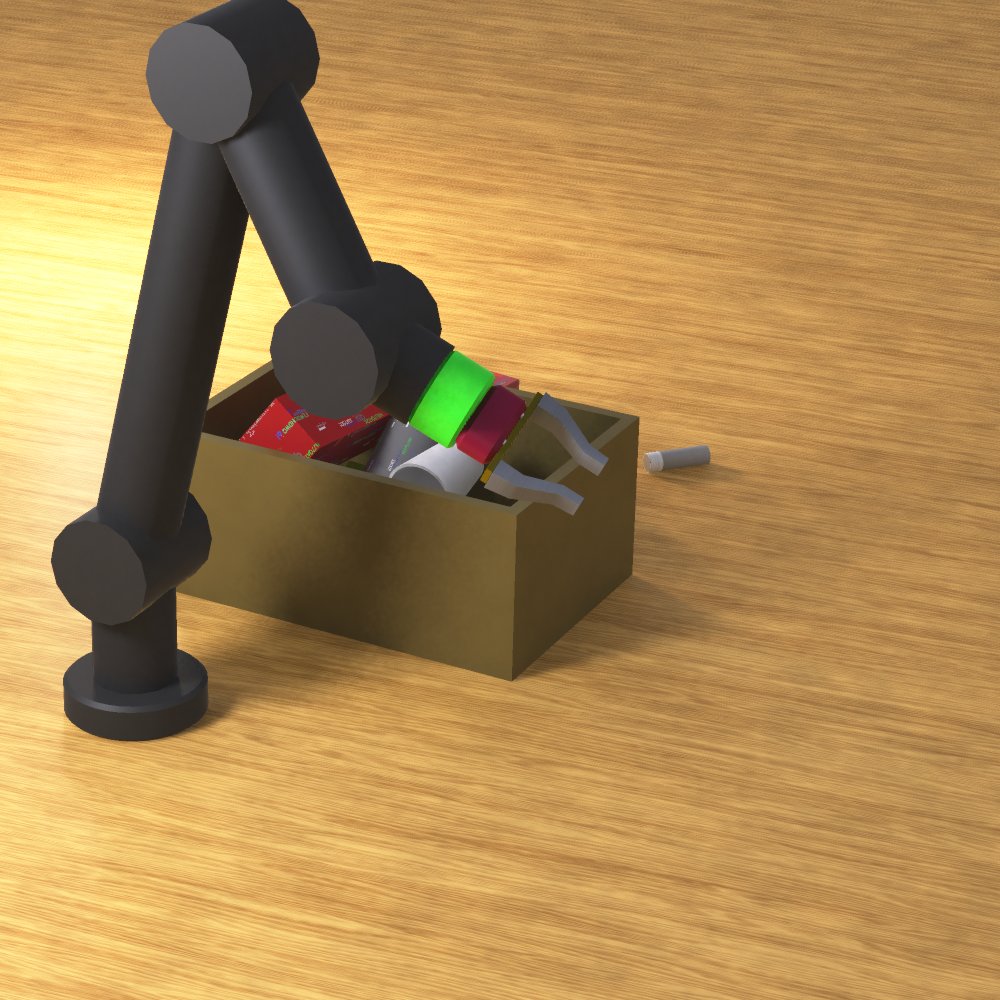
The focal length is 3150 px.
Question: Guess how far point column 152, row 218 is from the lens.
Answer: 4.02 m

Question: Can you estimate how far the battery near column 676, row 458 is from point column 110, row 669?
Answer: 0.79 m

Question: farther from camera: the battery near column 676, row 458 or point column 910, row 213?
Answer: Point column 910, row 213

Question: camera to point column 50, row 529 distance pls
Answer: 3.18 m

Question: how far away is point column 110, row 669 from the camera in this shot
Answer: 2.79 m

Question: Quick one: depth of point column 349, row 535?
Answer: 2.94 m

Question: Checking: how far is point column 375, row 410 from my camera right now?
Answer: 3.07 m

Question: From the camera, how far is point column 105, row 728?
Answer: 2.79 m

